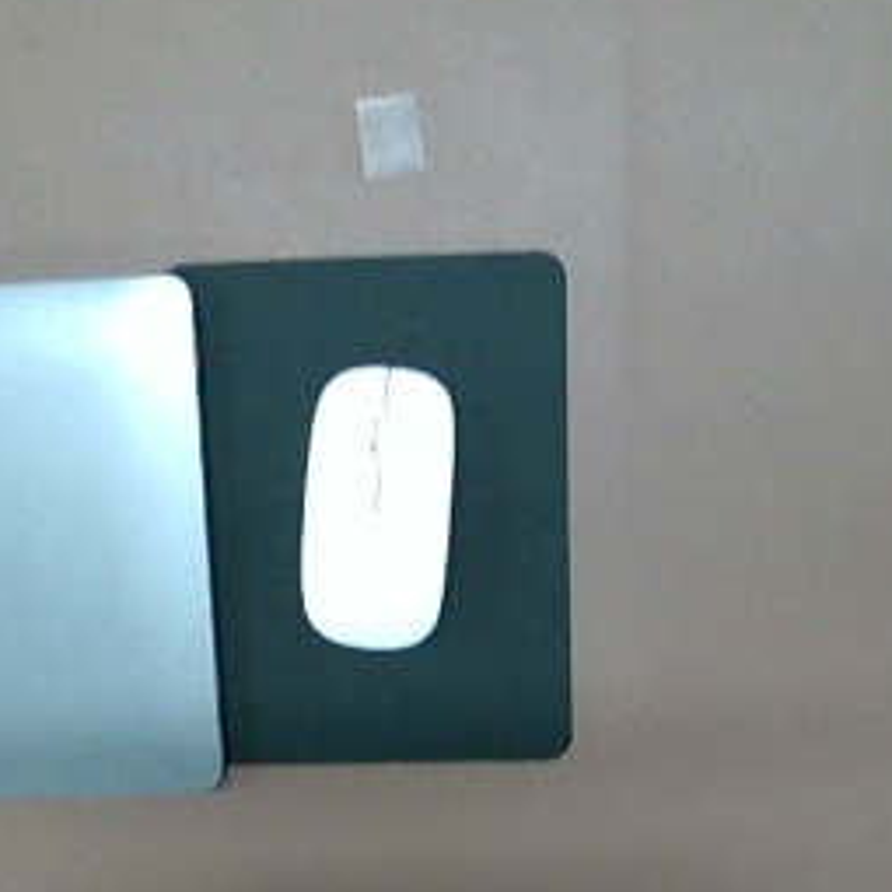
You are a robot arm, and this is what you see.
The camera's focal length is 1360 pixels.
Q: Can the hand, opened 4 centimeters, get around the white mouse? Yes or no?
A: No.
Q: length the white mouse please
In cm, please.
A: 11.3 centimeters.
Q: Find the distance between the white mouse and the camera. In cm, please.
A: 54.3 centimeters.
